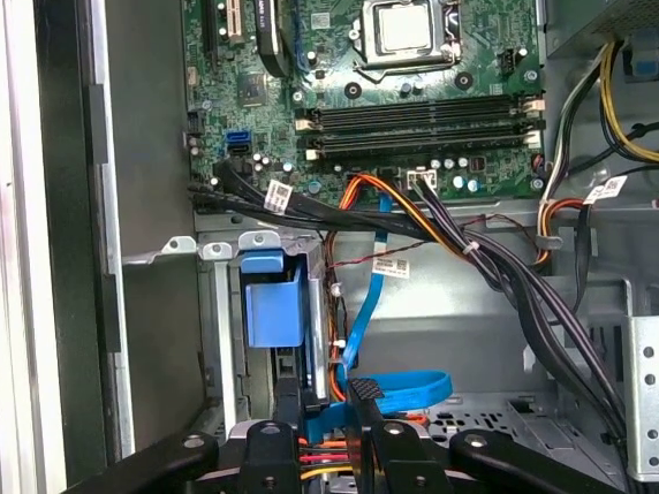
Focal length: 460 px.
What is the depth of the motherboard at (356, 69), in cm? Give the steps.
True size ≈ 24.5 cm
Edge pixels: (187, 74), (539, 65)
Apparent size = √((539 - 187)² + (74 - 65)²) = 352 px
Depth = focal length · true size / apparent size = 460 · 24.5 / 352 = 32.0 cm
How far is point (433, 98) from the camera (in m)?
0.313
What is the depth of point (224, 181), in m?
0.284
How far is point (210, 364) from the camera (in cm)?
34.8
